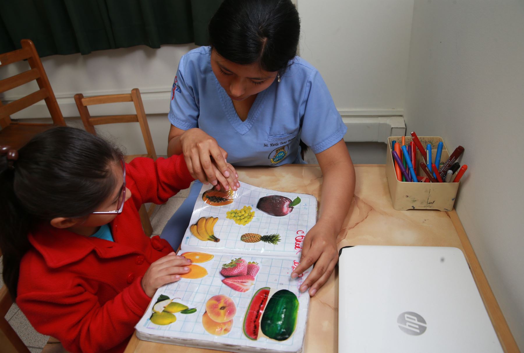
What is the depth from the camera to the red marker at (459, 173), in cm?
68.7
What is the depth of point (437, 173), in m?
0.734
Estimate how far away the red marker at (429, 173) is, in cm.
74.5
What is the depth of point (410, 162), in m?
0.784
